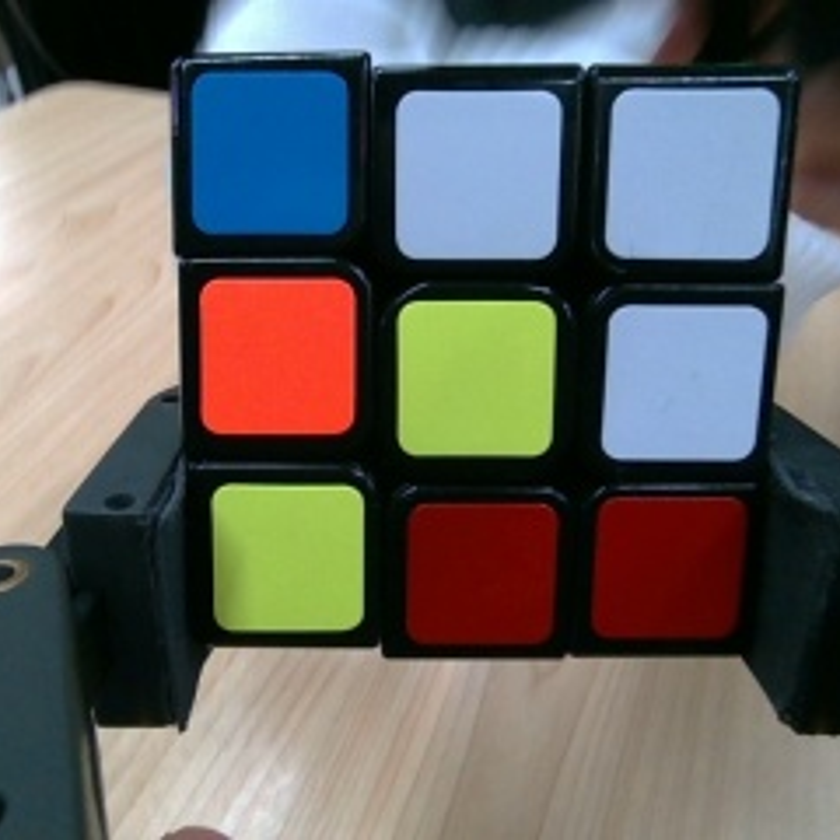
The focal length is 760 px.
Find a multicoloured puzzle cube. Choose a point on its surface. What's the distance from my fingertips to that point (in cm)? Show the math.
Where the fingertips would meet: at (441, 433), depth ~ 11.2 cm
Multicoloured puzzle cube: at (481, 236), depth ~ 7.6 cm
Ahead = object depth - fingertip depth = 7.6 - 11.2 = -3.6 cm
Right of the fingertips ~ 0.1 cm
Down from the fingertips ~ -2.0 cm
Distance = sqrt(ahead**2 + right**2 + down**2) = sqrt((-3.6)**2 + 0.1**2 + (-2.0)**2) = 4.1 cm
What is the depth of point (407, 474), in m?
0.081
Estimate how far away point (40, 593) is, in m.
0.068
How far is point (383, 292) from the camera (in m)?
0.078
